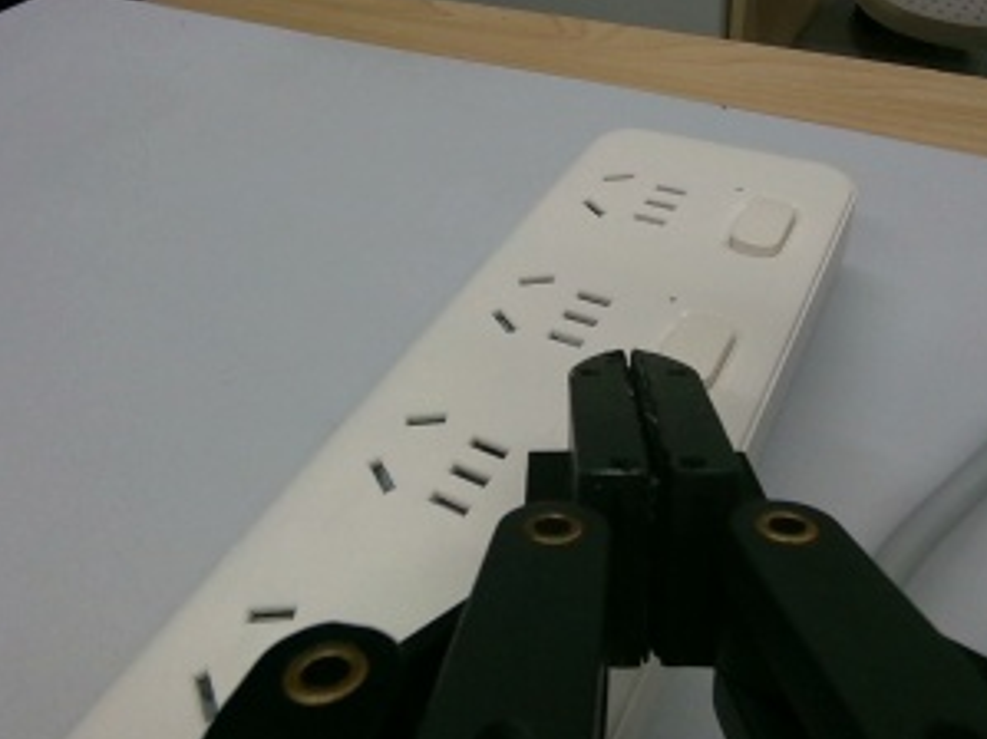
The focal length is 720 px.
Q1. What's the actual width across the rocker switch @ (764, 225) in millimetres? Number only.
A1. 12

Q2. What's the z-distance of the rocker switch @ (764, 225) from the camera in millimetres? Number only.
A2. 159

